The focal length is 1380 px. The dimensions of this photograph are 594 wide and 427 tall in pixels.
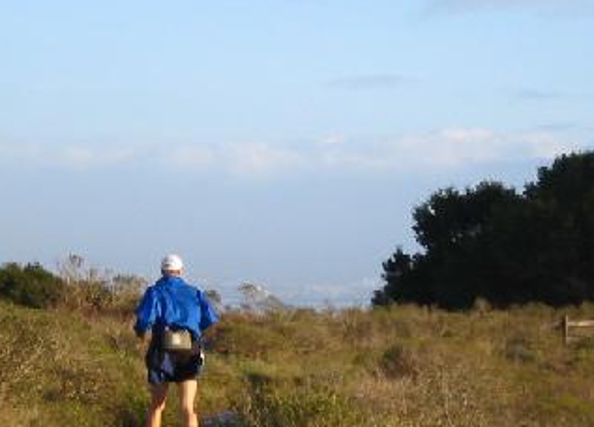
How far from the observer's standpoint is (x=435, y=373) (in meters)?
21.0

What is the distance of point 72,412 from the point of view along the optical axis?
1275cm

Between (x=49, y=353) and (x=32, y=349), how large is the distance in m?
0.81

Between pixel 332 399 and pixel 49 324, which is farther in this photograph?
pixel 49 324

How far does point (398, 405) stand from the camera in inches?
525

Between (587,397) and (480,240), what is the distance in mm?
31268

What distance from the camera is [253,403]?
1028 cm

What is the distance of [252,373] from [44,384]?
9043 mm

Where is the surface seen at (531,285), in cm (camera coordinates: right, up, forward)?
(939, -289, 5517)

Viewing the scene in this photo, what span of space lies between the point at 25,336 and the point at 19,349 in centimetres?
64

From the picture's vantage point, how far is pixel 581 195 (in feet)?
183

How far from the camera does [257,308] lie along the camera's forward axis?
33220mm

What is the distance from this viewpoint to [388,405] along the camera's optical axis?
43.5 feet

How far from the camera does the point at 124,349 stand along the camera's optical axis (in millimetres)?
21387

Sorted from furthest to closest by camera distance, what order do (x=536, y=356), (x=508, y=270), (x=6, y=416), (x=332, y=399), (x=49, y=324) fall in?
(x=508, y=270)
(x=536, y=356)
(x=49, y=324)
(x=6, y=416)
(x=332, y=399)

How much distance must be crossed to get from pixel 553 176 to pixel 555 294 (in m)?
7.14

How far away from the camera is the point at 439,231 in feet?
211

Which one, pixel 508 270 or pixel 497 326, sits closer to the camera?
pixel 497 326

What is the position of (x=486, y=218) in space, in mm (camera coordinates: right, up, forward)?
(8609, -214, 62679)

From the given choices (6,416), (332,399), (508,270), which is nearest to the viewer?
(332,399)

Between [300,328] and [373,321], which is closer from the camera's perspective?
[300,328]

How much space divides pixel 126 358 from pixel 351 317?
731 inches

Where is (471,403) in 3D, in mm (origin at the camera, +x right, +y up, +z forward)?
(1922, -2098, 15172)
